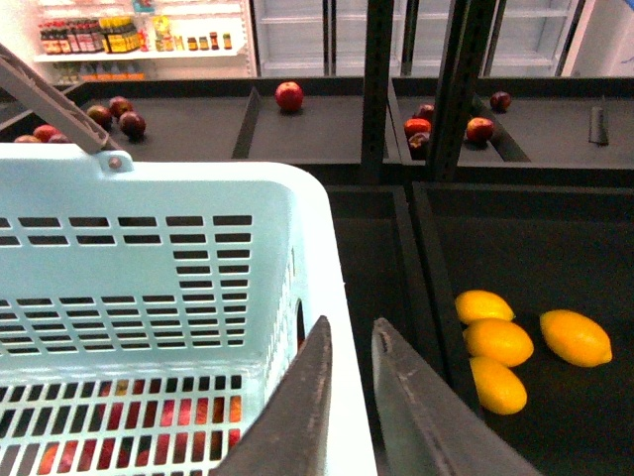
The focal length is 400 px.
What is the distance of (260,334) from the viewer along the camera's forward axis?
33.3cm

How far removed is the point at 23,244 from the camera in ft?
0.802

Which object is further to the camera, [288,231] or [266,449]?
[288,231]

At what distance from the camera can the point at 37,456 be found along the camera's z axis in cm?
30.1

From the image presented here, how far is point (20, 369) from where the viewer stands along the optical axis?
1.105 feet

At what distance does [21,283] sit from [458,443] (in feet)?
1.002

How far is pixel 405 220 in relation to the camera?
757 mm

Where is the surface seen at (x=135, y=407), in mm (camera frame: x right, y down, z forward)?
(-153, 138, 330)

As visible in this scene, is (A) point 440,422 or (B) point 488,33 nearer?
(A) point 440,422

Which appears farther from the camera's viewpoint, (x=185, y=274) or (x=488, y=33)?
(x=488, y=33)

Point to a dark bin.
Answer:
(594, 248)

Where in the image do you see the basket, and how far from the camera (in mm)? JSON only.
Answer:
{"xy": [178, 197], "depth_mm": 234}

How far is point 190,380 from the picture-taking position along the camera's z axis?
349 millimetres

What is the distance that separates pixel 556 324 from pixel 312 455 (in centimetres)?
62.3

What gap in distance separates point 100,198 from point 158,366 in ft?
0.595

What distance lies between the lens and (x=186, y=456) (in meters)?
0.302

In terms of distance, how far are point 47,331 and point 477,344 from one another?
1.652ft

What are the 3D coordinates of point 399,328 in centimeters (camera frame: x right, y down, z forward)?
(12.7, 13.2, 60.8)

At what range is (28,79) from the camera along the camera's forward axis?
0.606 feet
